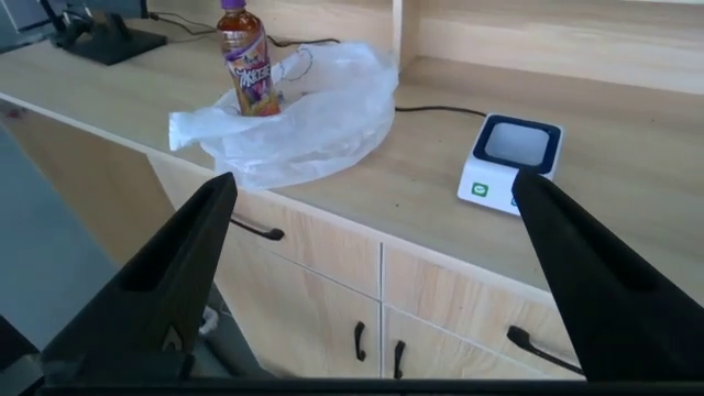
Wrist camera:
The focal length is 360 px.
Query: Point to the bag, then give the depth in inches.
Result: x=319, y=110, 16.7in
